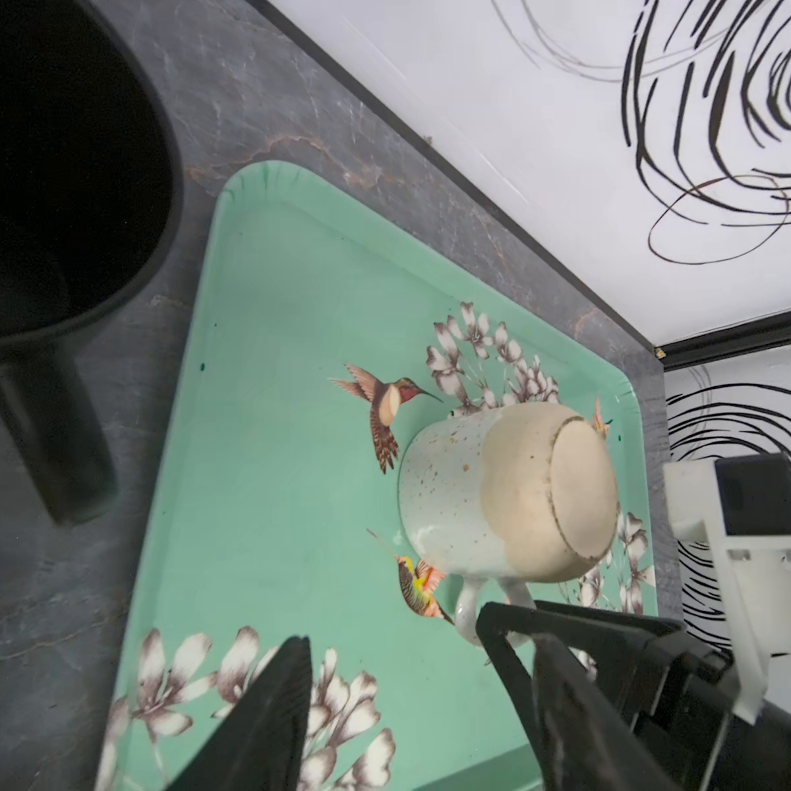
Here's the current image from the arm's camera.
To center on the green floral tray seen at column 273, row 327, the arm must translate left.
To center on the speckled cream mug seen at column 507, row 492, the arm must translate right.
Measured along the approach axis, the fingertips are short of the speckled cream mug seen at column 507, row 492 by 0.11 m.
The forward offset of the green floral tray seen at column 273, row 327 from the gripper's fingertips along the tool axis is 0.16 m.
